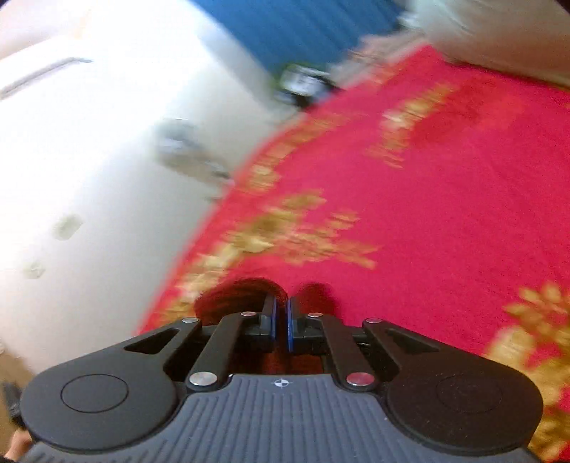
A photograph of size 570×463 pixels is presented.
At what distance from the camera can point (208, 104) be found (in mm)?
1894

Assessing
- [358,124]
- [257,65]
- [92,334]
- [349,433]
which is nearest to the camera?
[349,433]

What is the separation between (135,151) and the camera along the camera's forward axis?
5.996ft

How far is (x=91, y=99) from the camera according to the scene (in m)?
1.562

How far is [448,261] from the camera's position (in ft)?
0.737

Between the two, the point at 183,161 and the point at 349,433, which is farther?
the point at 183,161

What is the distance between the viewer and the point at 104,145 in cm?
162.2

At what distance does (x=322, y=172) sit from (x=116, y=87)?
7.206ft

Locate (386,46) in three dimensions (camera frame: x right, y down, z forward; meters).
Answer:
(0.693, -1.272, 1.323)

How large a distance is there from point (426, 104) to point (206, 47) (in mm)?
1897

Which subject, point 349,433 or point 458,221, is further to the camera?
point 458,221

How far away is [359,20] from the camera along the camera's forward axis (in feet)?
5.391

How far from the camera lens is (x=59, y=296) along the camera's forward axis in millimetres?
1120

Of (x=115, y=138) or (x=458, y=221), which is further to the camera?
(x=115, y=138)

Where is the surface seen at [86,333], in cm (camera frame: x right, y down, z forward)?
(-114.0, 55.5, 117.8)

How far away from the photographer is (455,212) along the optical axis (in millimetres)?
256

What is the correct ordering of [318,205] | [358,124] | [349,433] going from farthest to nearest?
[358,124]
[318,205]
[349,433]

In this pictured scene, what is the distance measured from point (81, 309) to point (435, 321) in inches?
66.64

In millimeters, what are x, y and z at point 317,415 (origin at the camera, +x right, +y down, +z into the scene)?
(7, 36, 46)

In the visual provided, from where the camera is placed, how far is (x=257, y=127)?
78.76 inches

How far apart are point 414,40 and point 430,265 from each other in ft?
5.782

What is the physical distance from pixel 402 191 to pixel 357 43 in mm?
2248

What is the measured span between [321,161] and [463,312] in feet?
1.797
